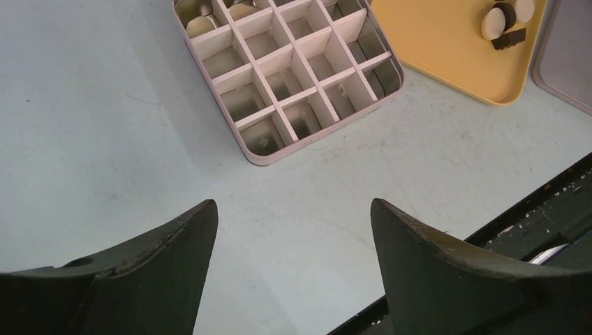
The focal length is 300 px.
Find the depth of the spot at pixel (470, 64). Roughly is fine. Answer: 15 inches
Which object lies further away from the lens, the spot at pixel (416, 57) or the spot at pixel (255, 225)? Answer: The spot at pixel (416, 57)
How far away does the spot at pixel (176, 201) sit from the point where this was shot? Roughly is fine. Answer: 12 inches
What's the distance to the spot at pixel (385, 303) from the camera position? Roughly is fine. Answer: 13 inches
